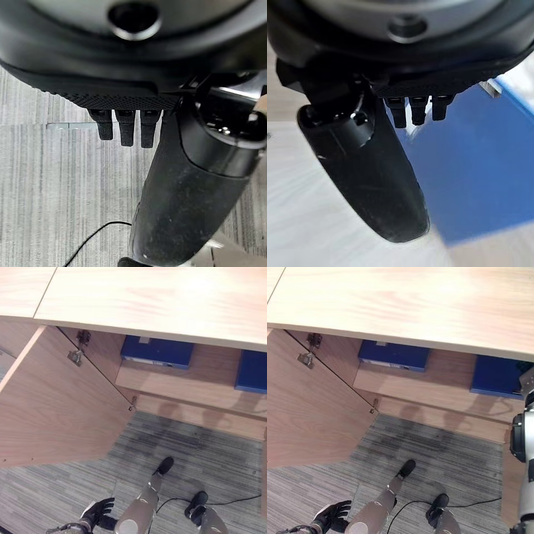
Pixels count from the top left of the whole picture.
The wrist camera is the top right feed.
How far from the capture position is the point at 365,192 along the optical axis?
0.069m

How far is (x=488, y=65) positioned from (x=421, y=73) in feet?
0.072

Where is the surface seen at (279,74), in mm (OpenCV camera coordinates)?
(-44, -21, 63)

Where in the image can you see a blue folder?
(490,167)

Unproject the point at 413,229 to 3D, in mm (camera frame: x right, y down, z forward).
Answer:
(6, 51, 88)

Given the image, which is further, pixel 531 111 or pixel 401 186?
pixel 531 111

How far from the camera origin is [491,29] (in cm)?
4.7

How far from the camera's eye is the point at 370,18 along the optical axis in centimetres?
4.4

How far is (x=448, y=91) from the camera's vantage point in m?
0.072

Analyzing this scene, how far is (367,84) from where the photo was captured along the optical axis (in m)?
0.063

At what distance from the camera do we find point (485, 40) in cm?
5.0

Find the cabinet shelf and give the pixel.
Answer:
(274, 178)

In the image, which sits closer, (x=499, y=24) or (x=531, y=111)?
(x=499, y=24)

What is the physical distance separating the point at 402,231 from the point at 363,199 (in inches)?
1.25

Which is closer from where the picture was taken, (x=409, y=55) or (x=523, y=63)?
(x=409, y=55)

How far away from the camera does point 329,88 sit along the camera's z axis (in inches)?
2.30

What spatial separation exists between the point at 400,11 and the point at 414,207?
0.078 m

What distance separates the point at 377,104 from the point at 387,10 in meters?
0.031

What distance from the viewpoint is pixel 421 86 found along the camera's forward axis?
0.066 meters
